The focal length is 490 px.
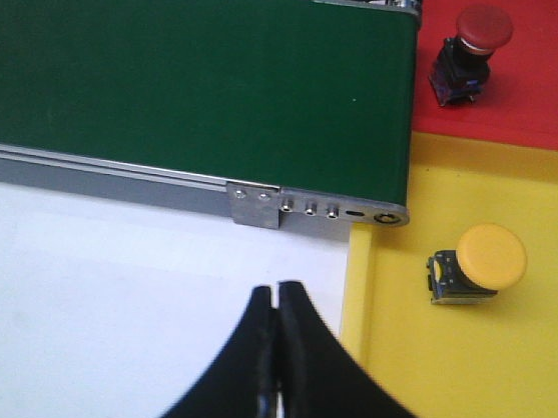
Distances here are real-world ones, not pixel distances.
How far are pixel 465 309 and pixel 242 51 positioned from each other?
234 millimetres

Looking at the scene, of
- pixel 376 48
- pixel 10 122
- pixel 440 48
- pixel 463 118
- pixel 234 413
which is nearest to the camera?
pixel 234 413

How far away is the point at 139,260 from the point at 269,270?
0.09 m

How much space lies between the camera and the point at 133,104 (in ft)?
1.05

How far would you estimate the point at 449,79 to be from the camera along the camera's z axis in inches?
14.95

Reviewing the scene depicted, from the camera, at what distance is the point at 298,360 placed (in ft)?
0.27

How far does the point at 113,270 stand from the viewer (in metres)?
0.35

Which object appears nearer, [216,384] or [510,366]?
[216,384]

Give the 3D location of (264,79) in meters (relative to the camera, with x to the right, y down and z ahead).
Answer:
(-0.009, -0.088, 0.330)

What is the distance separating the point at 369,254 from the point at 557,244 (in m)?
0.14

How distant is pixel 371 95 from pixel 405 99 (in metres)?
0.02

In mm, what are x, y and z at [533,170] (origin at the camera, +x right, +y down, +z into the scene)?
(189, -29, 371)

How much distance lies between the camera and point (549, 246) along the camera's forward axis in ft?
1.18

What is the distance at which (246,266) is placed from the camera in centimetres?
35.5

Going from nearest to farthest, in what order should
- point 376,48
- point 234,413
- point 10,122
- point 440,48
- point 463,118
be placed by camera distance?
point 234,413, point 10,122, point 376,48, point 463,118, point 440,48

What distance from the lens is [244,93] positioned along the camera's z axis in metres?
0.33

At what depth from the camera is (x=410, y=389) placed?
32.5 cm

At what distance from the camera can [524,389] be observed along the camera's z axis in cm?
32.5

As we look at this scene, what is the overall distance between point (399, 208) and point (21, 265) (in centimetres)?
26.4

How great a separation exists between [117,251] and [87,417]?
0.11 m

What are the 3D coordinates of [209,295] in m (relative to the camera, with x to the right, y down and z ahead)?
(-0.048, 0.060, 0.347)

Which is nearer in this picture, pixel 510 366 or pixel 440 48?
pixel 510 366

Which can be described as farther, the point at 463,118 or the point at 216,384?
the point at 463,118
